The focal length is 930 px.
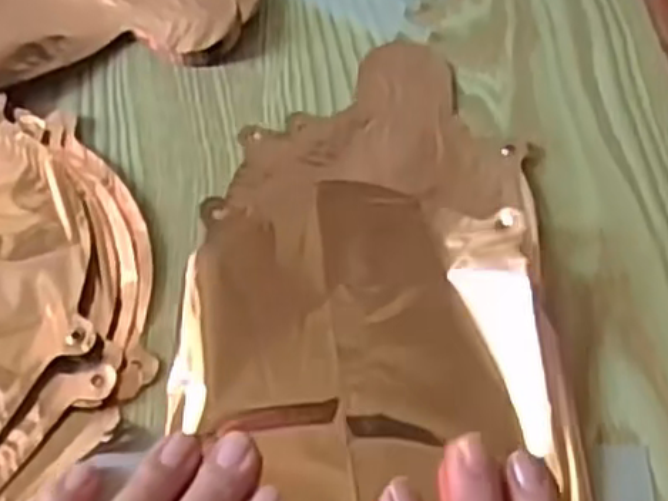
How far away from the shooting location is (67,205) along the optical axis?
364 millimetres

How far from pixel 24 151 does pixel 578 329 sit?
23.0cm

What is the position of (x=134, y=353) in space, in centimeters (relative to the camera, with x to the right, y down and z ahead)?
(-7.3, 3.7, 34.1)

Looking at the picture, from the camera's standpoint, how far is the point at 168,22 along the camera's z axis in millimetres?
411

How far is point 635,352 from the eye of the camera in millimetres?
351

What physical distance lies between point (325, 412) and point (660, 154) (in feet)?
0.617

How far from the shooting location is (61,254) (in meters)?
0.353

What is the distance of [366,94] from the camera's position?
0.408 metres

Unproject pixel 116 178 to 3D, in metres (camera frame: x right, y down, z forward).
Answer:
(-0.088, -0.029, 0.377)

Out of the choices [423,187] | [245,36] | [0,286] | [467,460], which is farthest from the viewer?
[245,36]

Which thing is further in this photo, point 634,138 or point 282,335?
point 634,138

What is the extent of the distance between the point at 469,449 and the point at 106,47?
0.236 metres

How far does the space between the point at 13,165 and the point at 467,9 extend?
219 millimetres

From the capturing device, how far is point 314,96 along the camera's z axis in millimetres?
406

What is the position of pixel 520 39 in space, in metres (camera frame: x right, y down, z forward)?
(0.087, -0.099, 0.429)

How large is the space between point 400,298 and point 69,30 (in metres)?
0.195

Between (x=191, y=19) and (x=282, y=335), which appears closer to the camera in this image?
(x=282, y=335)

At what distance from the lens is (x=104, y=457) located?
320 mm

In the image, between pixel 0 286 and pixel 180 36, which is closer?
pixel 0 286

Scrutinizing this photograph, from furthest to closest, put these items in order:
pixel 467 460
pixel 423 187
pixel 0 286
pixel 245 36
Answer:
1. pixel 245 36
2. pixel 423 187
3. pixel 0 286
4. pixel 467 460

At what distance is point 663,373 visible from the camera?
34.7 centimetres

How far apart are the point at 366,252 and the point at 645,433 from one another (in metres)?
0.121

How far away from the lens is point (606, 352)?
34.9 cm
